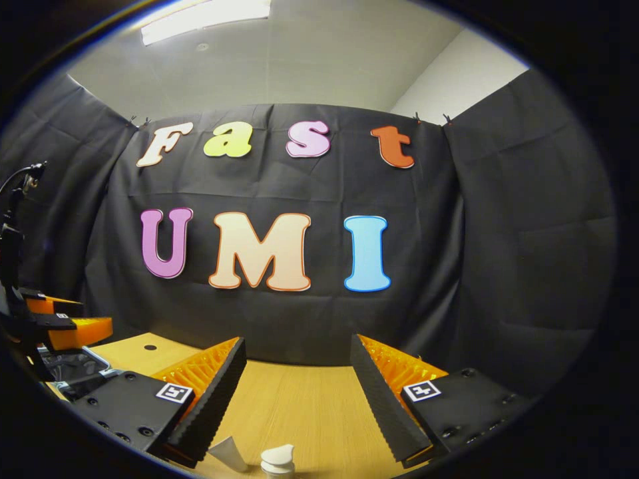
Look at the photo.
Operator: Which object has the greater depth, pixel (287, 390) or pixel (309, 340)?
Robot: pixel (309, 340)
Operator: depth of pixel (452, 289) relative to the table at (300, 399), how much more
Robot: ~0.315 m
Operator: Is pixel (447, 369) less than 1.4 m from the camera? True or false?
Robot: true
Operator: Is it more than 1.2 m from the camera to pixel (136, 289)? True or false?
Robot: false
Operator: Camera-to-pixel (285, 139) range?
Robot: ~0.860 m
Operator: distance camera pixel (149, 195)
Robot: ~0.713 m
Operator: what is distance between pixel (309, 340) and the table at (300, 399)
Robot: ~0.266 m
